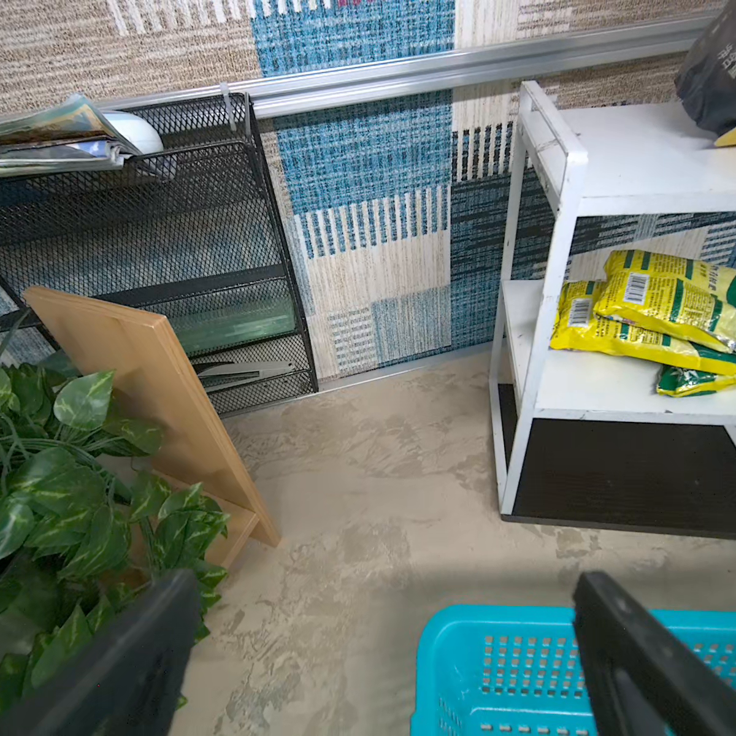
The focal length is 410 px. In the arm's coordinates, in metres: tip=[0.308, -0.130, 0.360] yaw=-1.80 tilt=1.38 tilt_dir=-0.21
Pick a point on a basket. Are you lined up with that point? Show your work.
Basket: at (501, 681)
Spot straight below the gripper: below the image
Gap right in the image ≈ 0.067 m
Gap up in the image ≈ 0.070 m
Image right, in the arm's axes = (cos(yaw), sin(yaw)) = (cos(-1.80), sin(-1.80)) = (-0.227, -0.974)
Image up, in the arm's axes = (-sin(yaw), cos(yaw)) = (0.974, -0.227)
Move = gap right · image right + gap up · image up = 0.067 · (-0.227, -0.974) + 0.070 · (0.974, -0.227) = (0.053, -0.081) m
New position = tip + move = (0.308, -0.130) + (0.053, -0.081) = (0.361, -0.211) m
Distance to move = √(0.053² + (-0.081)²) = 0.097 m
Lined up (within 0.02 m)? 0.097 ≥ 0.02, so no
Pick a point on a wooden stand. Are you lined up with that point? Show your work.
Wooden stand: at (116, 338)
Spot straight below the gripper: below the image
Gap right in the image ≈ -0.210 m
Gap up in the image ≈ 0.209 m
Image right, in the arm's axes = (cos(yaw), sin(yaw)) = (cos(-1.80), sin(-1.80)) = (-0.227, -0.974)
Image up, in the arm's axes = (-sin(yaw), cos(yaw)) = (0.974, -0.227)
Move = gap right · image right + gap up · image up = -0.210 · (-0.227, -0.974) + 0.209 · (0.974, -0.227) = (0.251, 0.157) m
New position = tip + move = (0.308, -0.130) + (0.251, 0.157) = (0.559, 0.027) m
Distance to move = √(0.251² + 0.157²) = 0.296 m
Lined up (within 0.02 m)? 0.296 ≥ 0.02, so no
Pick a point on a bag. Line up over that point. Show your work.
Bag: at (730, 310)
Spot straight below the gripper: below the image
Gap right in the image ≈ 0.267 m
Gap up in the image ≈ 0.237 m
Image right, in the arm's axes = (cos(yaw), sin(yaw)) = (cos(-1.80), sin(-1.80)) = (-0.227, -0.974)
Image up, in the arm's axes = (-sin(yaw), cos(yaw)) = (0.974, -0.227)
Move = gap right · image right + gap up · image up = 0.267 · (-0.227, -0.974) + 0.237 · (0.974, -0.227) = (0.170, -0.314) m
New position = tip + move = (0.308, -0.130) + (0.170, -0.314) = (0.478, -0.444) m
Distance to move = √(0.170² + (-0.314)²) = 0.357 m
Lined up already (within 0.02 m)? 0.357 ≥ 0.02, so no
